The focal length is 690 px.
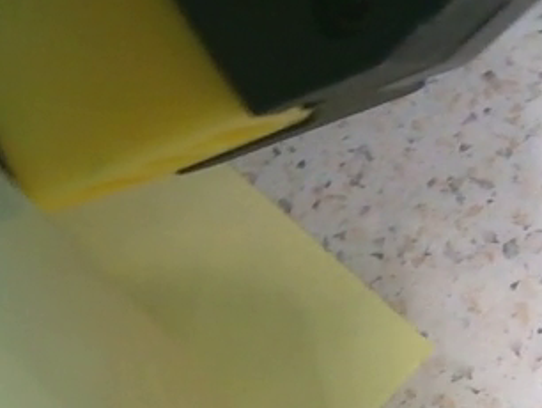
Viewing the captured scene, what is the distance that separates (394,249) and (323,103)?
76 millimetres

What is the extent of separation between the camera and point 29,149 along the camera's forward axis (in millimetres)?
81

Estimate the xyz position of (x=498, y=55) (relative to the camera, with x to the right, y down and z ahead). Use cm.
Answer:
(4.5, -3.0, 14.2)

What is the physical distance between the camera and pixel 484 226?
0.138 m

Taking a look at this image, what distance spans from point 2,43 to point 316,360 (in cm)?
8.8

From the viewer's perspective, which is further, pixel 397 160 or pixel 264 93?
pixel 397 160

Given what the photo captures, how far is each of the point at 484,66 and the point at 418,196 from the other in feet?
0.096

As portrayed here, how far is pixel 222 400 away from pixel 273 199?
0.137 ft

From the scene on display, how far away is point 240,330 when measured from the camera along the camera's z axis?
0.139 metres

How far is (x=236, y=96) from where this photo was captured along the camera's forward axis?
6.2 cm

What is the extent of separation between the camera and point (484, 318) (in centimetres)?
13.6

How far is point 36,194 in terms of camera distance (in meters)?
0.083

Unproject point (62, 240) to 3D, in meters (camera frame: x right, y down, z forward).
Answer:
(-0.044, 0.008, 0.144)

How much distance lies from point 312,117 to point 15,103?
0.035m

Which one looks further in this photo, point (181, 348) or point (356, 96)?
point (181, 348)

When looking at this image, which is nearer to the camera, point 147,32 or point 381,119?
point 147,32

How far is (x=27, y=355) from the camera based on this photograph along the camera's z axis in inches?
5.54

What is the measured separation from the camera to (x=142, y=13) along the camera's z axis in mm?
65

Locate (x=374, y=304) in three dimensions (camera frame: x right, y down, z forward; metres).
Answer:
(0.020, 0.020, 0.138)

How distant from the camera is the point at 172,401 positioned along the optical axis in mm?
138
